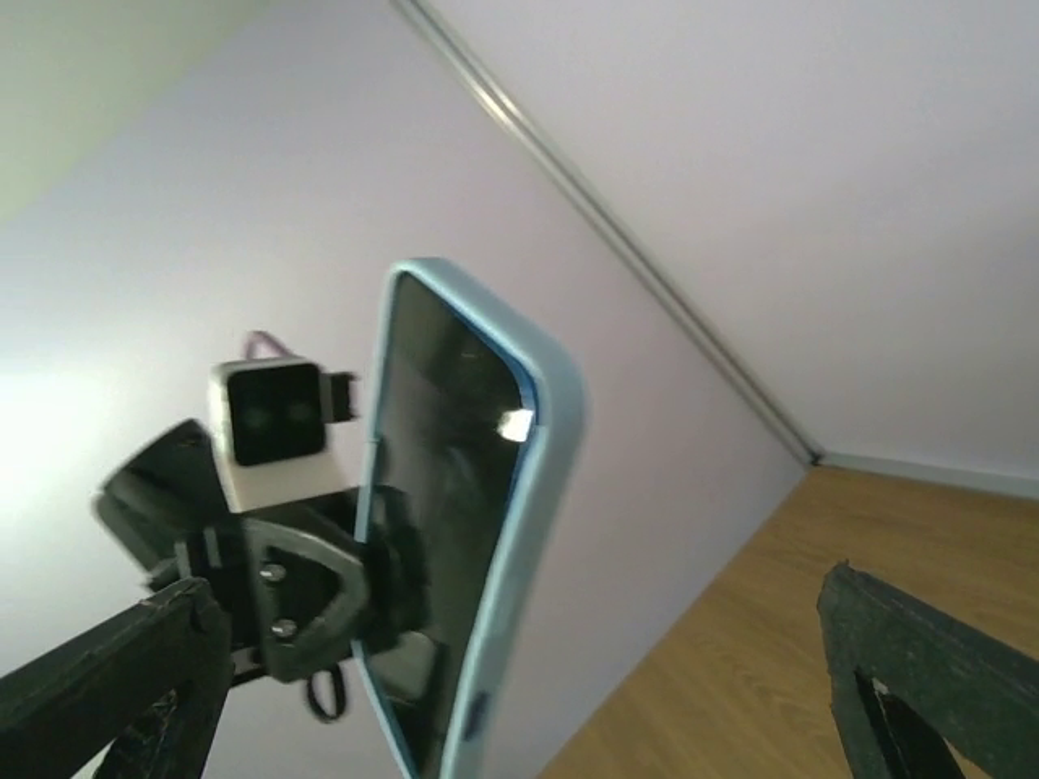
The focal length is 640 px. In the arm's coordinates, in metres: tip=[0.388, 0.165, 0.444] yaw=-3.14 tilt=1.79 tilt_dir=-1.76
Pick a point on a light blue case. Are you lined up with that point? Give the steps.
Light blue case: at (554, 442)
Going straight down, the gripper lands: below the picture
Gap right in the picture ≈ 0.017 m
Gap up in the picture ≈ 0.025 m
Picture right, in the arm's axes = (cos(yaw), sin(yaw)) = (cos(-3.14), sin(-3.14)) = (-1.000, -0.002)
Picture up, in the arm's axes = (-sin(yaw), cos(yaw)) = (0.002, -1.000)
Move = gap right * picture right + gap up * picture up = 0.017 * (-1.000, -0.002) + 0.025 * (0.002, -1.000) = (-0.017, -0.025) m
New position = tip + move = (0.388, 0.165) + (-0.017, -0.025) = (0.371, 0.140) m
Length of the move = sqrt((-0.017)^2 + (-0.025)^2) = 0.030 m
Lined up (within 0.02 m)? 0.030 >= 0.02, so no
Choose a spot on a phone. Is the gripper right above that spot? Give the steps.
Phone: at (478, 414)
Going straight down, the gripper lands: below the picture
Gap right in the picture ≈ 0.006 m
Gap up in the picture ≈ 0.042 m
Picture right, in the arm's axes = (cos(yaw), sin(yaw)) = (cos(-3.14), sin(-3.14)) = (-1.000, -0.002)
Picture up, in the arm's axes = (-sin(yaw), cos(yaw)) = (0.002, -1.000)
Move = gap right * picture right + gap up * picture up = 0.006 * (-1.000, -0.002) + 0.042 * (0.002, -1.000) = (-0.006, -0.042) m
New position = tip + move = (0.388, 0.165) + (-0.006, -0.042) = (0.382, 0.123) m
Length of the move = sqrt((-0.006)^2 + (-0.042)^2) = 0.042 m
Lined up (within 0.02 m)? 0.042 >= 0.02, so no
